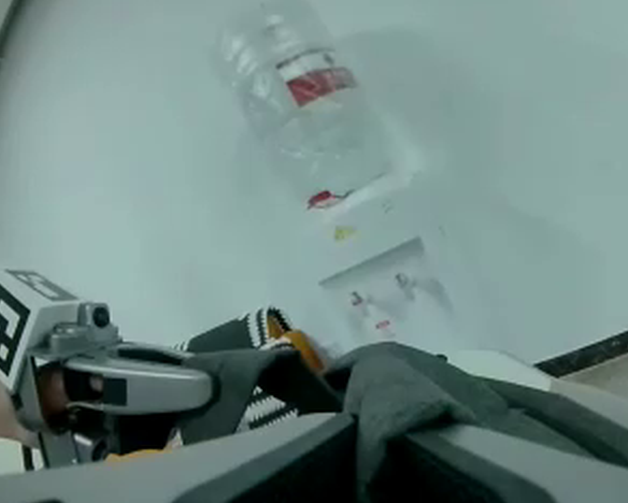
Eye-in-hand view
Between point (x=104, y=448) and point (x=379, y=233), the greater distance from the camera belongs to point (x=379, y=233).
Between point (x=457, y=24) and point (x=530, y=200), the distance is 50.6 centimetres.
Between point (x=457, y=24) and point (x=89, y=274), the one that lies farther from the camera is point (x=89, y=274).
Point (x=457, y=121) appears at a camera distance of 75.3 centimetres.
